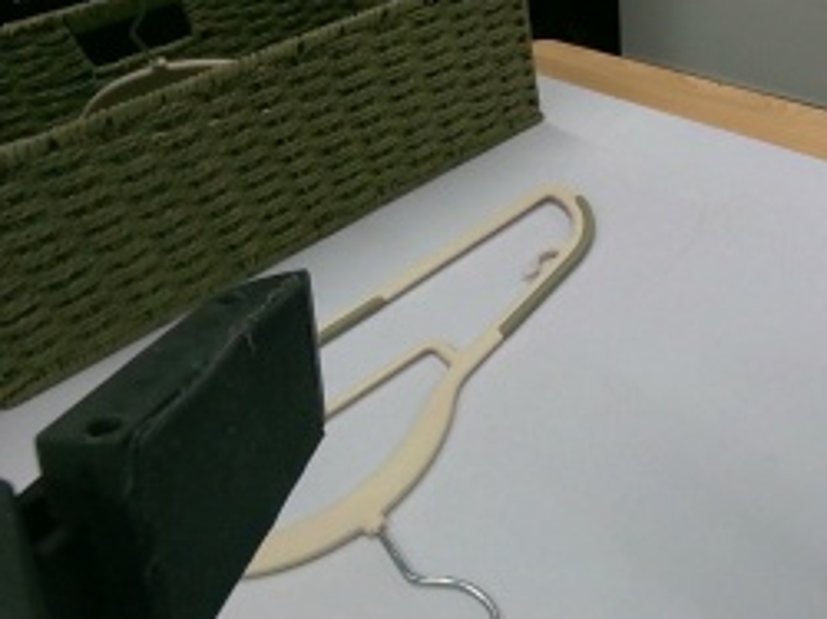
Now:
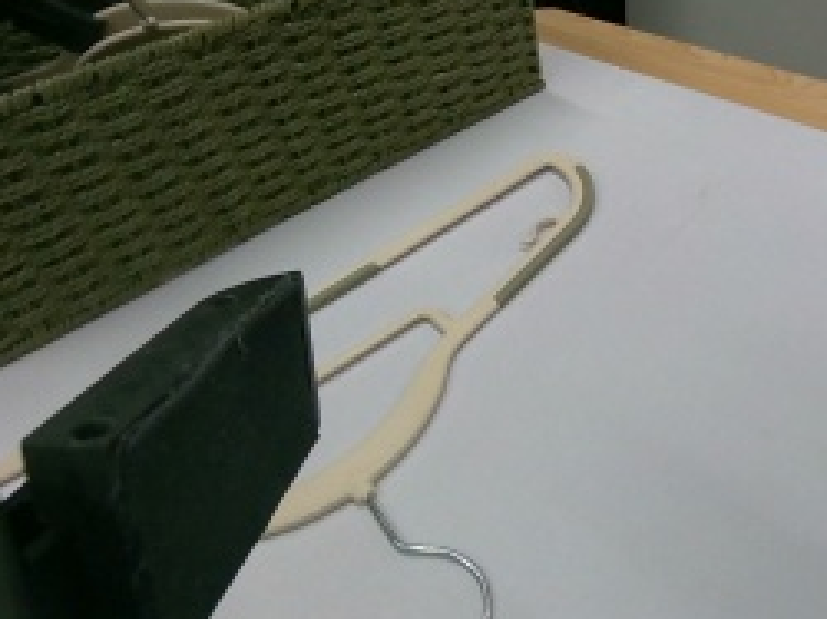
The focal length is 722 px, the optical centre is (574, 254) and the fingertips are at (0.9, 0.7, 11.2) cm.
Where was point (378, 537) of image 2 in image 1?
[390, 569]
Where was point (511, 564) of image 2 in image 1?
[521, 591]
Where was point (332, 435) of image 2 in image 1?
[341, 470]
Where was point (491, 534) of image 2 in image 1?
[501, 563]
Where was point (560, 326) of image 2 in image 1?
[564, 355]
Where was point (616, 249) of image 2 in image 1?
[618, 279]
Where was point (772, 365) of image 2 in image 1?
[772, 390]
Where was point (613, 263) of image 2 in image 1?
[615, 292]
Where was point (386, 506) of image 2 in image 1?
[397, 538]
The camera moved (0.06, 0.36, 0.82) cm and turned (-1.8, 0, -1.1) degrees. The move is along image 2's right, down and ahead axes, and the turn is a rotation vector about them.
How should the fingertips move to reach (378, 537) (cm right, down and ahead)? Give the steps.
In image 1: (390, 569)
Lens distortion: small
Without the rotation = (390, 569) rotated by (1.8, 0, 1.1) degrees = (387, 539)
Parallax in x = 387 - 378 = 9 px, too small to triangulate
Estimated depth: about 26.1 cm
Right of the camera = (x - centre x) * depth / focal length = (378 - 574) * 26.1 / 722 = -7.1 cm
Down from the camera = (y - centre y) * depth / focal length = (537 - 254) * 26.1 / 722 = 10.2 cm
From the fingertips = (right, down, depth) - fingertips = (-7.1, 10.2, 26.1) - (0.9, 0.7, 11.2) = (-8.0, 9.5, 14.9) cm
Between the fingers? no
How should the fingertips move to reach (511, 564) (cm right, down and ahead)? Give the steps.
In image 1: (521, 591)
Lens distortion: small
Without the rotation = (521, 591) rotated by (1.8, 0, 1.1) degrees = (516, 563)
Parallax in x = 516 - 511 = 5 px, too small to triangulate
Estimated depth: about 24.8 cm
Right of the camera = (x - centre x) * depth / focal length = (511 - 574) * 24.8 / 722 = -2.2 cm
Down from the camera = (y - centre y) * depth / focal length = (564 - 254) * 24.8 / 722 = 10.6 cm
From the fingertips = (right, down, depth) - fingertips = (-2.2, 10.6, 24.8) - (0.9, 0.7, 11.2) = (-3.1, 9.9, 13.6) cm
Between the fingers? no
